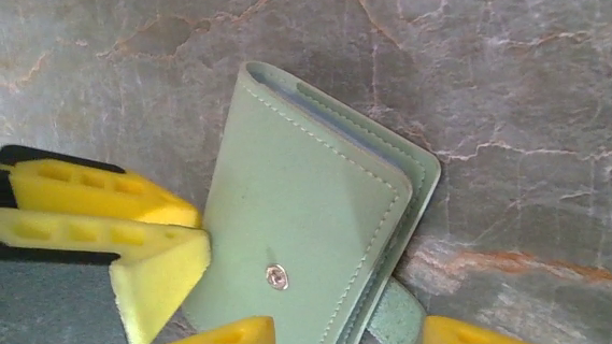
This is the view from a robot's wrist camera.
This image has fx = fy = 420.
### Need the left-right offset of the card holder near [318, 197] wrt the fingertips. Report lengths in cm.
0.9 cm left

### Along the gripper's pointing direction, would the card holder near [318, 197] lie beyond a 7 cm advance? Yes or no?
no

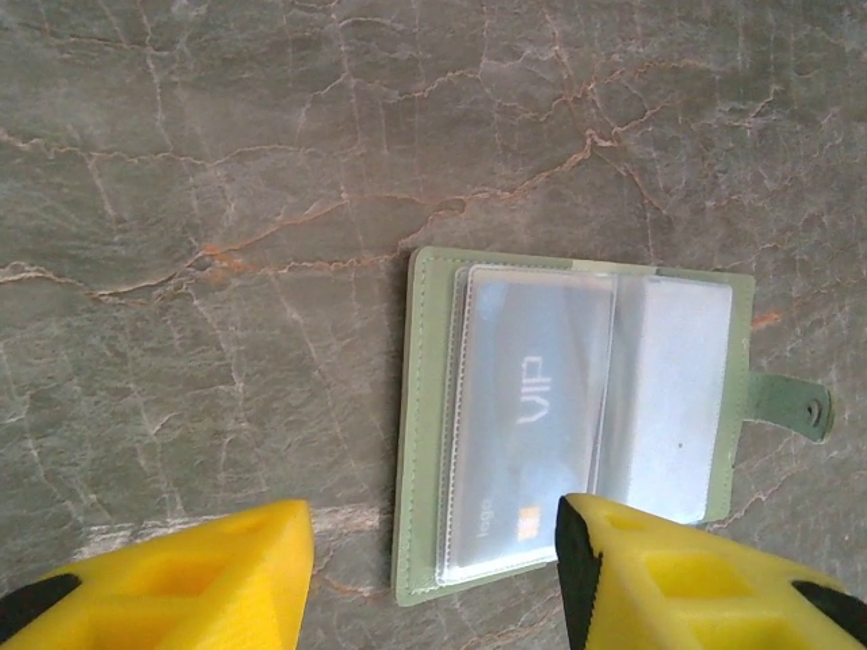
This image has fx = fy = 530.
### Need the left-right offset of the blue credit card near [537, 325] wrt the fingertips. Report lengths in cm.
3.1 cm right

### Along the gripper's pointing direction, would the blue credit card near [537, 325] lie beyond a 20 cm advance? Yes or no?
no

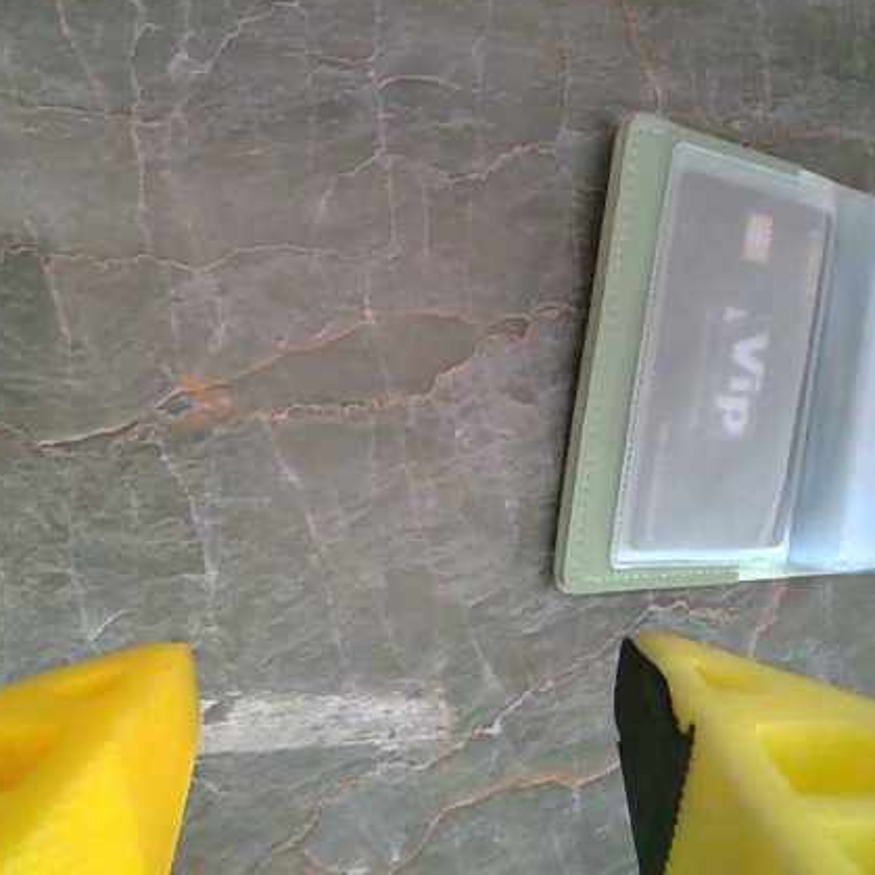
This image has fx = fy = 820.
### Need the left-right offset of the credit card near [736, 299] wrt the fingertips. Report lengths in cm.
7.6 cm right

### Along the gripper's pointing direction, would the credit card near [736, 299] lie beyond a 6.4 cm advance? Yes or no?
yes

